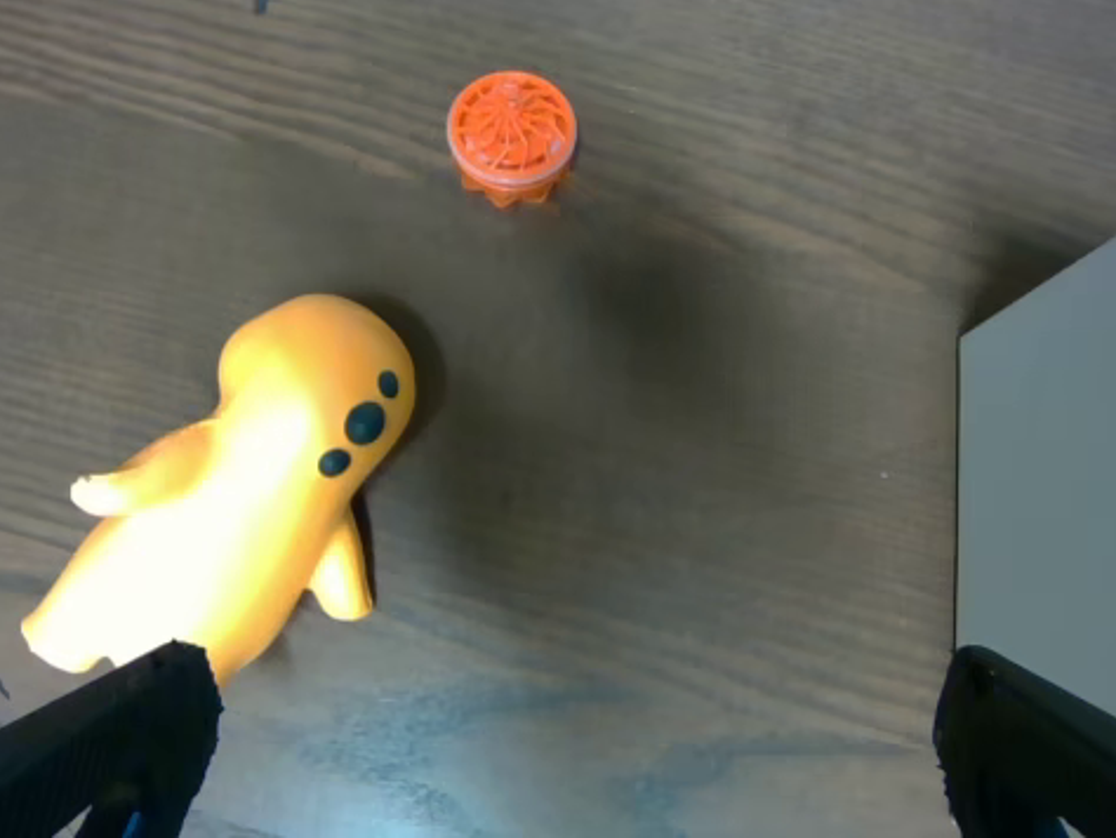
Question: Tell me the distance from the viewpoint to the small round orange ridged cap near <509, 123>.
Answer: 11.9 inches

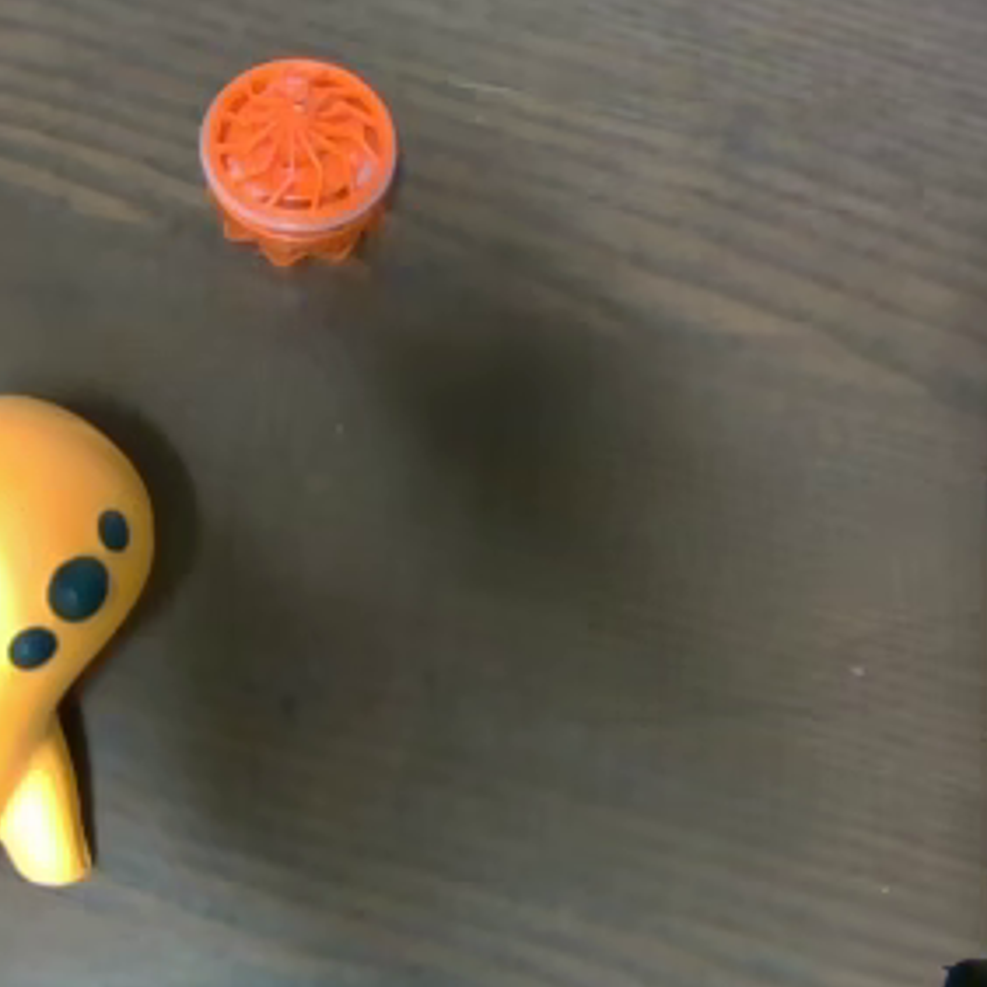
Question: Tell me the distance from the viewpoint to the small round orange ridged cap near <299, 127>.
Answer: 11.7 inches

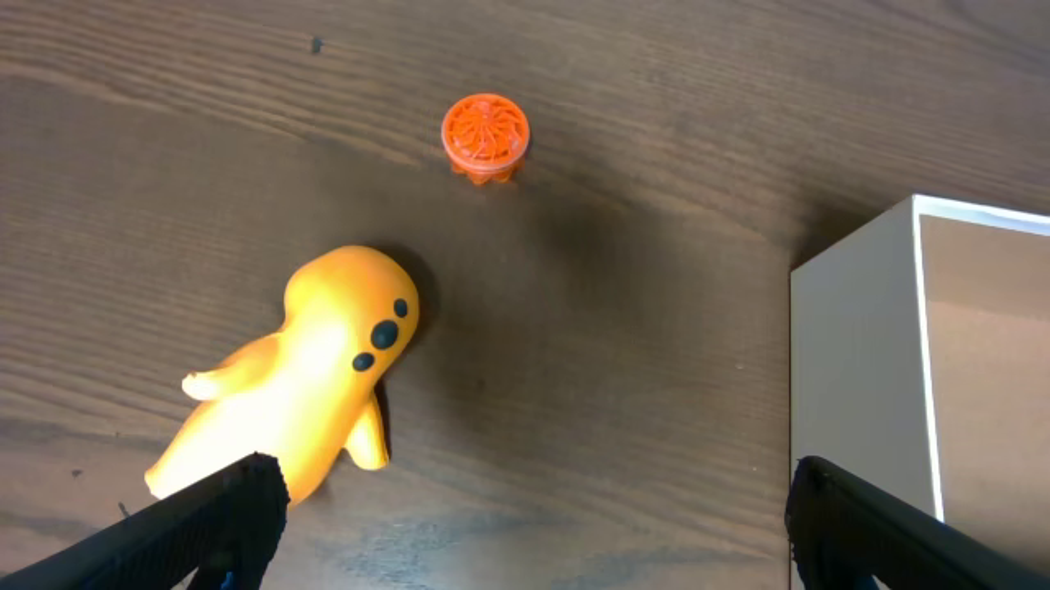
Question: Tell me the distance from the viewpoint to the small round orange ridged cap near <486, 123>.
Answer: 12.3 inches

